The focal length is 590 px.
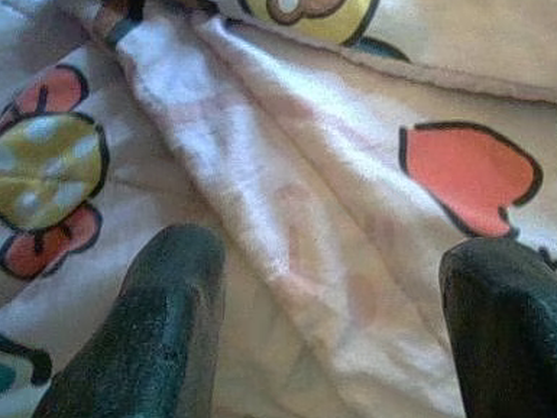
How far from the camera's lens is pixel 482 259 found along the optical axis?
9.1cm

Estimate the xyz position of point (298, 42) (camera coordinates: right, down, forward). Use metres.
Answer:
(0.009, -0.076, 0.270)

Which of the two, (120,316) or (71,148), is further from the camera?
(71,148)

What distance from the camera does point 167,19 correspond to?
292 millimetres

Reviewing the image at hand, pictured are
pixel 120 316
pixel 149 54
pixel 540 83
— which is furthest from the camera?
pixel 149 54

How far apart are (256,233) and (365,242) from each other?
0.048 meters

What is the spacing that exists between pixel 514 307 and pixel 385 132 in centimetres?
19.5

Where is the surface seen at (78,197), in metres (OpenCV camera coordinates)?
(-0.098, -0.006, 0.290)

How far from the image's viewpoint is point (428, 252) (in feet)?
0.813

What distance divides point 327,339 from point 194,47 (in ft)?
0.497

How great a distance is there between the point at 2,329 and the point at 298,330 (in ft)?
0.494

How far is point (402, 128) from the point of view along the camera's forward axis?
0.262m

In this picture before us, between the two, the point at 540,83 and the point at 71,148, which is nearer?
the point at 540,83

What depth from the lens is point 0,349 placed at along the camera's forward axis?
0.964 feet

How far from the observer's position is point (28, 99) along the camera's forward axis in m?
0.306

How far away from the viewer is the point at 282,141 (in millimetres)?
267

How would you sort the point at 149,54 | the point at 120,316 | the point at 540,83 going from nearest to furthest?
the point at 120,316 → the point at 540,83 → the point at 149,54

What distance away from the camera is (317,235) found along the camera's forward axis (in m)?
0.257

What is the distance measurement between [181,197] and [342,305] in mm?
91

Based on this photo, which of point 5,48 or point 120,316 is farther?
point 5,48

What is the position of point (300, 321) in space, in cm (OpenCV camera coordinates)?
(0.9, 5.0, 25.7)

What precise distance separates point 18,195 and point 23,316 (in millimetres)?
60

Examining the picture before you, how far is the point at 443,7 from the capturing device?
9.76 inches
